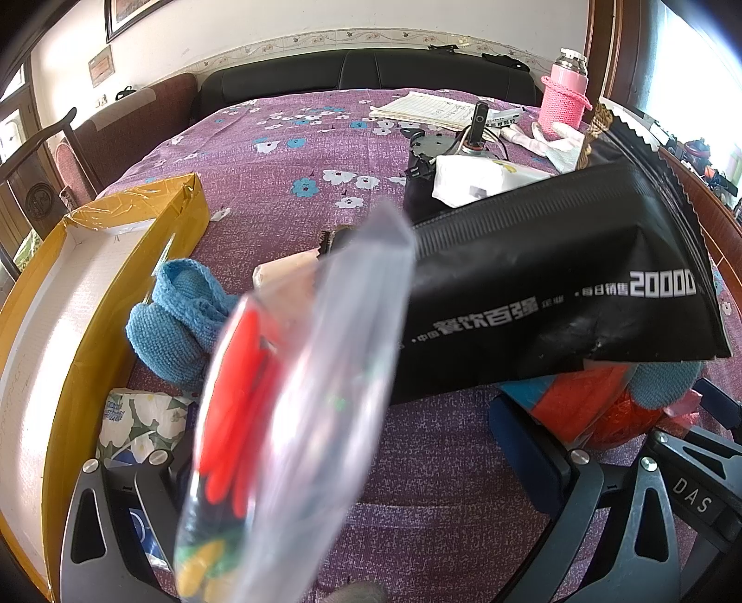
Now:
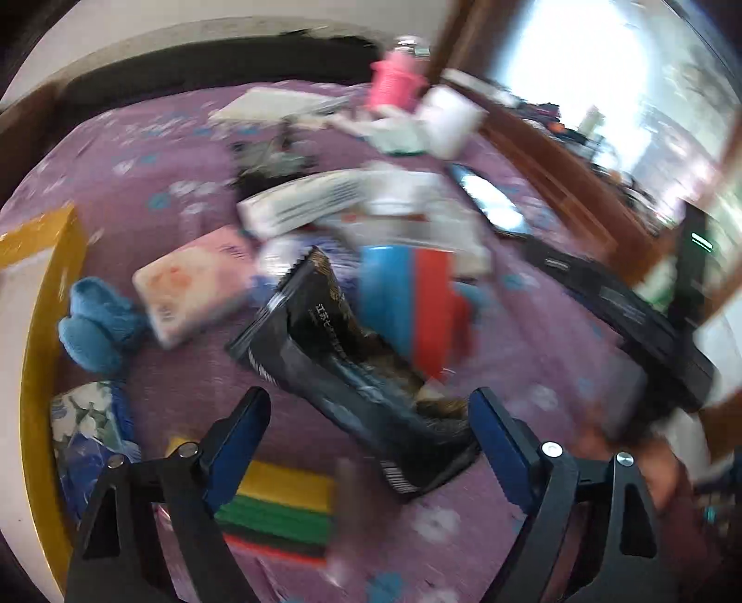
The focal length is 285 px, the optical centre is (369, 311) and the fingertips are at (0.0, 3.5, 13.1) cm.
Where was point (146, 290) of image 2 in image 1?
[268, 292]
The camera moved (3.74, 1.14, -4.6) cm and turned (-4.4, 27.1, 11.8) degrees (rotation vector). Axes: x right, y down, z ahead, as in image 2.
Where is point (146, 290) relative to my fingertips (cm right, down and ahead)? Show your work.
Same point in image 1: (268, 292)
Lens distortion: too large to triangulate
Estimated depth ≈ 12.8 cm
Right of the camera ≈ -12.9 cm
Down from the camera ≈ -1.2 cm
From the fingertips = (right, down, depth) − fingertips = (-12.9, -1.2, 12.8) − (0.0, 3.5, 13.1) = (-12.9, -4.7, -0.3) cm
Between the fingers? no
